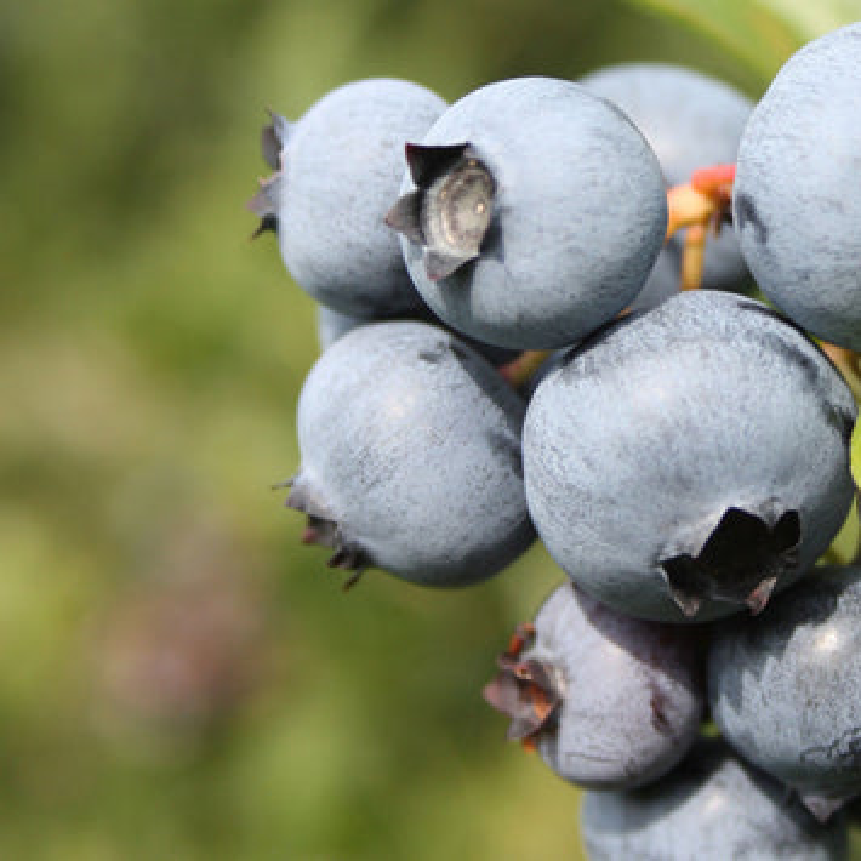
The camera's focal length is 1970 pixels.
To grasp the ripe blueberry @ (690, 459), the gripper must open about 1.5 cm.
